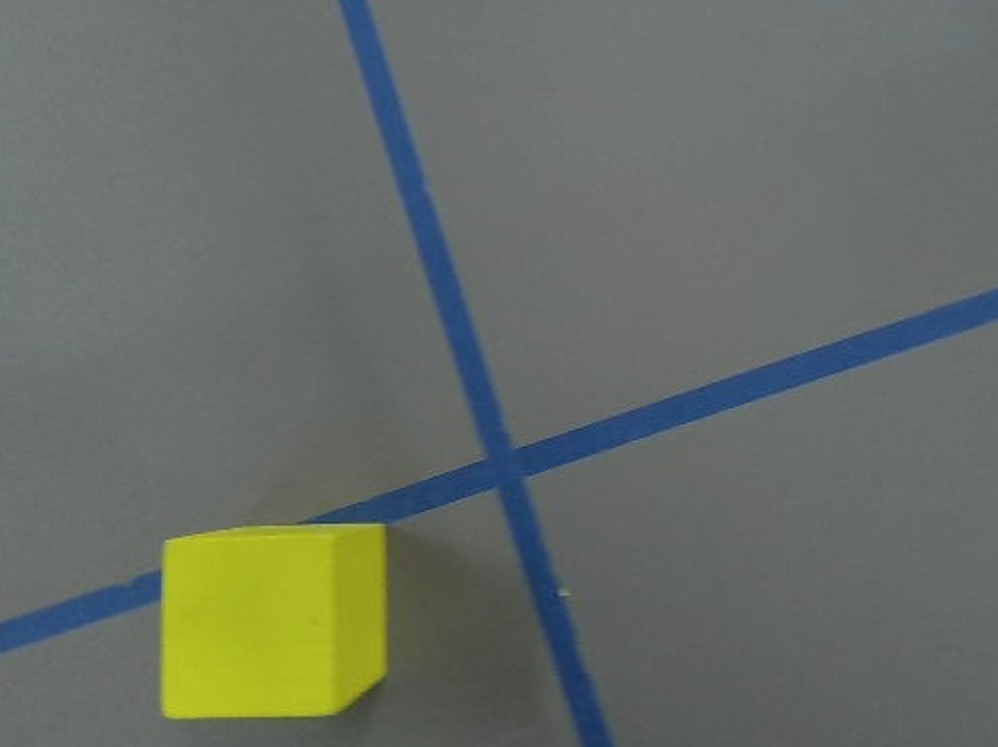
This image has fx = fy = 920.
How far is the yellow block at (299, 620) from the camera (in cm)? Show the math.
Actual span ~ 7.0 cm
Edges: (162, 623), (386, 619)
Span in pixels = sqrt((386 - 162)**2 + (623 - 619)**2) = 224 px
Distance from the camera = focal length * actual span / span in pixels = 920 * 7.0 / 224 = 28.8 cm
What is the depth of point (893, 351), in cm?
32.0
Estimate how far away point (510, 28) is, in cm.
33.9
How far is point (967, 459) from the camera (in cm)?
31.6
